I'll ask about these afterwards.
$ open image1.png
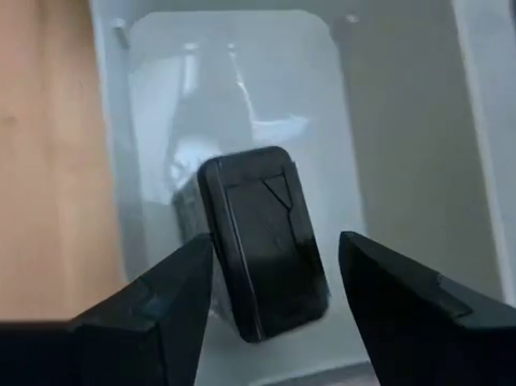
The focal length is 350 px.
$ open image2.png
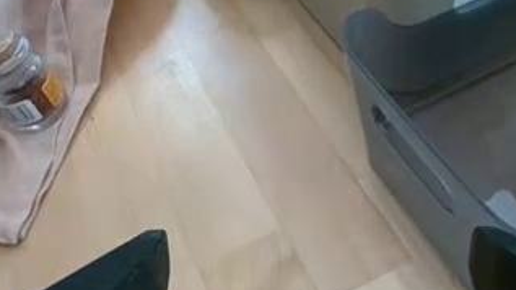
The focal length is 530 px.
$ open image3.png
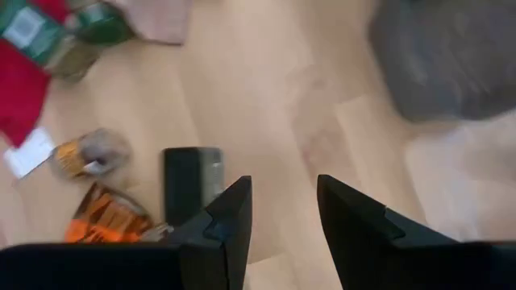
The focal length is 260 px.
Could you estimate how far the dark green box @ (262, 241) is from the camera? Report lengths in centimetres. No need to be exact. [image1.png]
11

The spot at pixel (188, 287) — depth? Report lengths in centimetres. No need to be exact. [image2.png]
26

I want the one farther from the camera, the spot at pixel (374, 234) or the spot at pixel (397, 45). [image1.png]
spot at pixel (374, 234)

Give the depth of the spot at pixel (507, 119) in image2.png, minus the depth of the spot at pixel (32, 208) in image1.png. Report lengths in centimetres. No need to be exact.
12

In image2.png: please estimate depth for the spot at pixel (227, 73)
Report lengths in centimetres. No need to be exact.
35

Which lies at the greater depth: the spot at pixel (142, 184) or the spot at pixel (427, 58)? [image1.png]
spot at pixel (142, 184)

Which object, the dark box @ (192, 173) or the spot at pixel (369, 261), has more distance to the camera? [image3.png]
dark box @ (192, 173)

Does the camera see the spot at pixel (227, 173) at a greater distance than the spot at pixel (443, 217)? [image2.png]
yes

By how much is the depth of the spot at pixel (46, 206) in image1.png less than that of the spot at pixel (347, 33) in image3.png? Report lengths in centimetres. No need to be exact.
10

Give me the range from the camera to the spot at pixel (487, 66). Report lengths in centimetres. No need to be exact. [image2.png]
31

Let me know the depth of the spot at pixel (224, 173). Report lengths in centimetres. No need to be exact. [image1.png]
11

